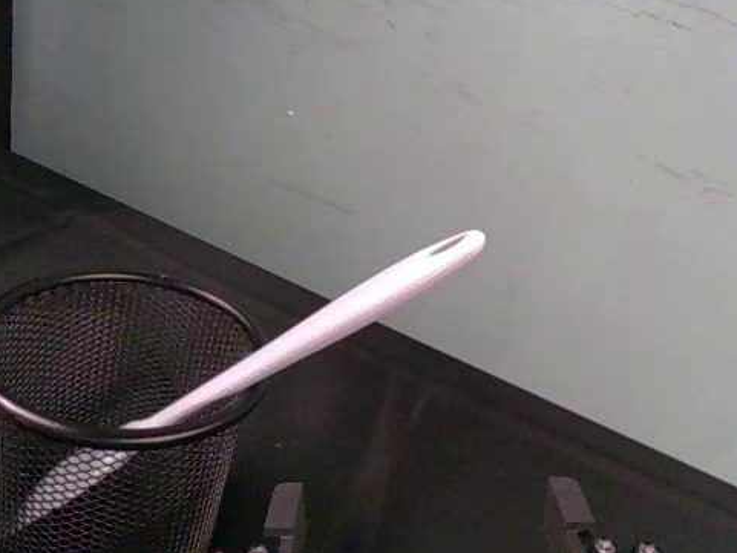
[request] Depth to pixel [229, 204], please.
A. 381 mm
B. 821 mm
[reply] B
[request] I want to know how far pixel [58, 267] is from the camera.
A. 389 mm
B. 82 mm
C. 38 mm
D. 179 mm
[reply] A
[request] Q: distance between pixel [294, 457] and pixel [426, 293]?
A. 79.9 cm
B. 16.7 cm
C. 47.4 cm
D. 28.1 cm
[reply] C
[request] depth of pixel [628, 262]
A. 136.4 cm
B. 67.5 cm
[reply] B
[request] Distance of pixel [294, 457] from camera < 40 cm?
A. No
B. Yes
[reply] B
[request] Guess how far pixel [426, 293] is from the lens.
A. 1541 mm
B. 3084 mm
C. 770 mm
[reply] C
